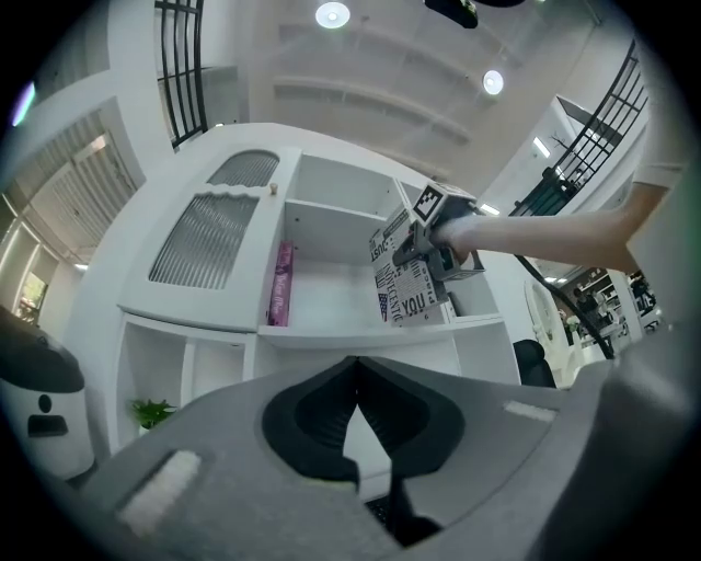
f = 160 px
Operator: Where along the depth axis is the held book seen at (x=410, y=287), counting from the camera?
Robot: 13.5 in
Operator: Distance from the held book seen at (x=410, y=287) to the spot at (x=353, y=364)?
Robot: 10.8 in
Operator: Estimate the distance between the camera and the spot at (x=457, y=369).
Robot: 21.9 in
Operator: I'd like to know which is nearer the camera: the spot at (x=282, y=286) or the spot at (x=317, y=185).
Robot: the spot at (x=282, y=286)
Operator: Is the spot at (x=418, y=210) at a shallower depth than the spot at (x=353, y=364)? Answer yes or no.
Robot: no
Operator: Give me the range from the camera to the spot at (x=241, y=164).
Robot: 15.7 in
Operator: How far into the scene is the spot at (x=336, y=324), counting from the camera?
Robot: 20.5 in
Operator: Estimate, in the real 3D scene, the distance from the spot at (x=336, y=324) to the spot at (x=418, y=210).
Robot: 16.0 in
